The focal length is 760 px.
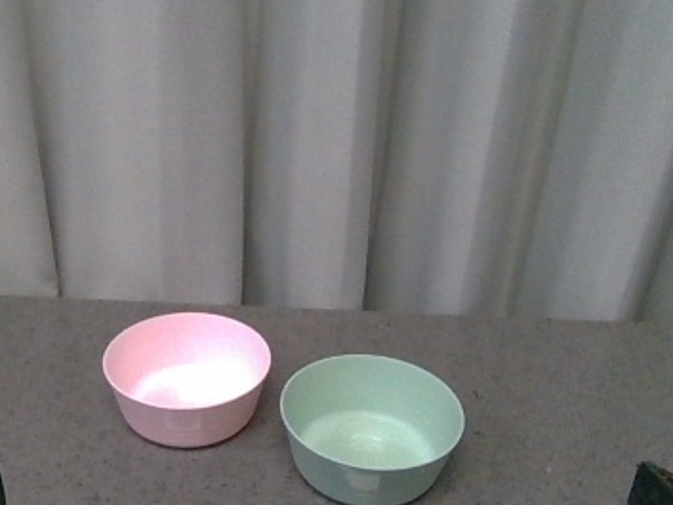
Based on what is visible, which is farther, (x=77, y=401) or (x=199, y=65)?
(x=199, y=65)

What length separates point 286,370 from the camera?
614 mm

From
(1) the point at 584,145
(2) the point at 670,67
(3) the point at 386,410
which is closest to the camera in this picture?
(3) the point at 386,410

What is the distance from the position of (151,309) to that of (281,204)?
0.500 feet

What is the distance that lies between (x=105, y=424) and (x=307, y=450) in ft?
0.536

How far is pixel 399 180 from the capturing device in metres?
0.694

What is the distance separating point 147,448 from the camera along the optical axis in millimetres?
513

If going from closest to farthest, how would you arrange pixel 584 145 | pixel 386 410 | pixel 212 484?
1. pixel 212 484
2. pixel 386 410
3. pixel 584 145

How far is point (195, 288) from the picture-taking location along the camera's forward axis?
69.4 cm

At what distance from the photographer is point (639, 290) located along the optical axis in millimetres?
736

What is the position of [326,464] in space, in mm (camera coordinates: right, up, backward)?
(-6, -131, -463)

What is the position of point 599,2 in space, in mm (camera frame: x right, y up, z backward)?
(205, 196, -644)

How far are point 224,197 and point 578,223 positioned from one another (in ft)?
1.051

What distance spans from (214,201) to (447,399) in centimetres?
26.7

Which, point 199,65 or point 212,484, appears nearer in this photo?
point 212,484

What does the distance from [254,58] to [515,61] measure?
20.7cm

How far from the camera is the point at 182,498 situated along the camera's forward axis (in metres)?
0.472

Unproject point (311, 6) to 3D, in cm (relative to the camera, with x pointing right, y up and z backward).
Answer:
(-2.1, 18.7, -59.8)

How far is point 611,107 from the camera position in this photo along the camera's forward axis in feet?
2.193

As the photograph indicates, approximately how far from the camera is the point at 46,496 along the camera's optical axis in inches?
18.22

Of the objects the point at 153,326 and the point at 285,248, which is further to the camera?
the point at 285,248

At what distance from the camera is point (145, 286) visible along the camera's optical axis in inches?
27.40

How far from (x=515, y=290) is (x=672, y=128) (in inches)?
7.88
